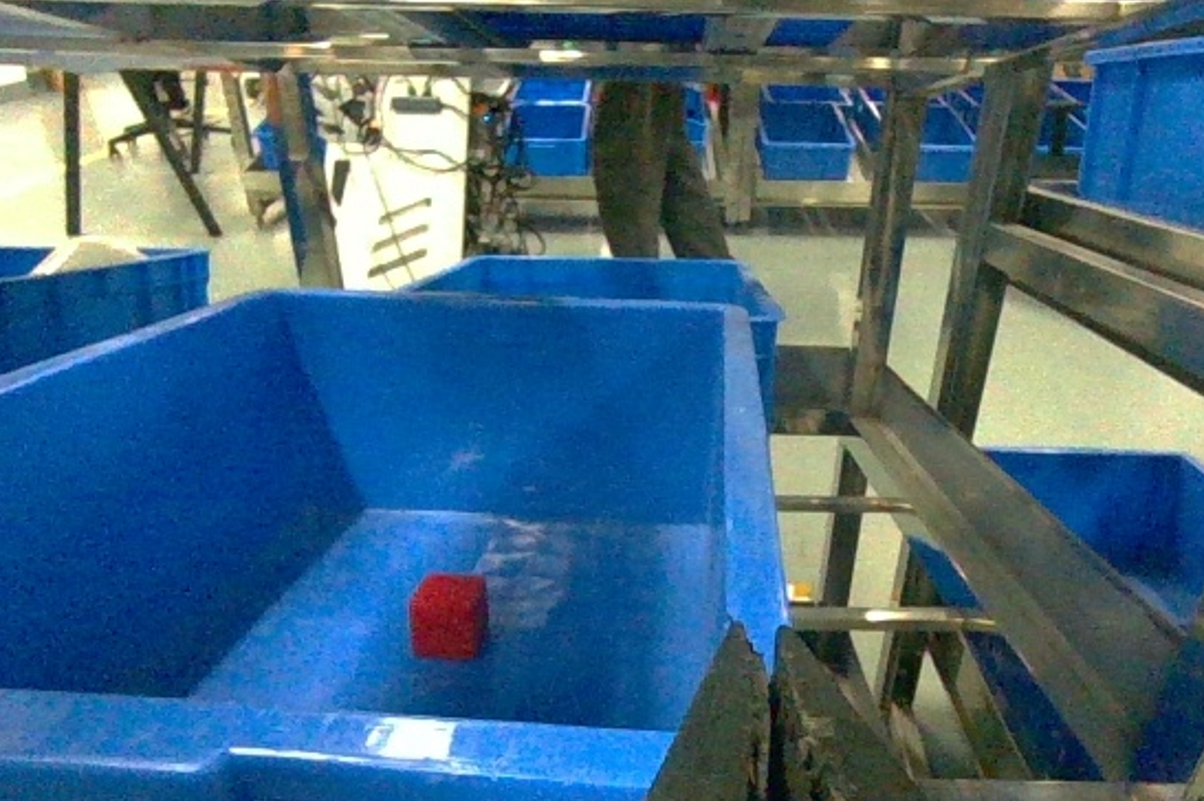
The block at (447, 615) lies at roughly 49 centimetres from the camera.
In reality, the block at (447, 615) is 4 centimetres wide.
